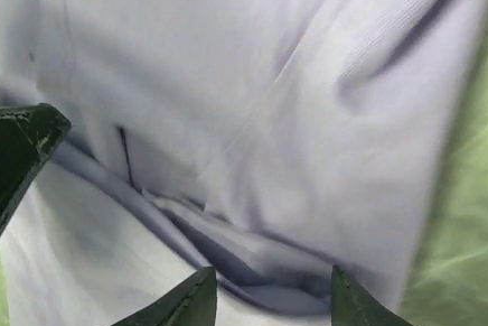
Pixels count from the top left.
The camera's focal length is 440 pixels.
What is the projected distance from the fingertips to the cloth near <260, 104> along the approach direction? 1.9 in
For the cloth near <260, 104>, what's the left/right correction for the gripper? left by 0.2 in
